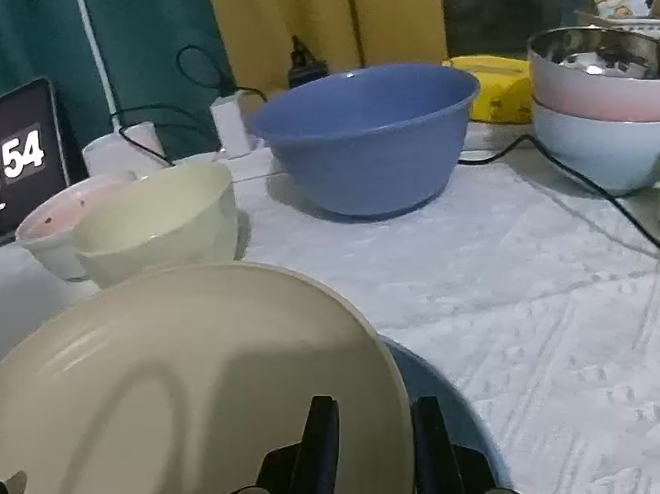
Input: Does the blue bowl @ (371, 141) measure more than 200mm in width? (Y/N)
Output: N
Input: To land on the cream bowl @ (167, 235), should the blue bowl @ (371, 141) move up or down on screen?
Output: down
Input: The beige plate @ (145, 405) is the target. Which way does the blue bowl @ (371, 141) have to move in the image to reach it, right or left?
Output: left
Input: Picture-wise, is the blue bowl @ (371, 141) up or down from the beige plate @ (145, 405)?
Output: up
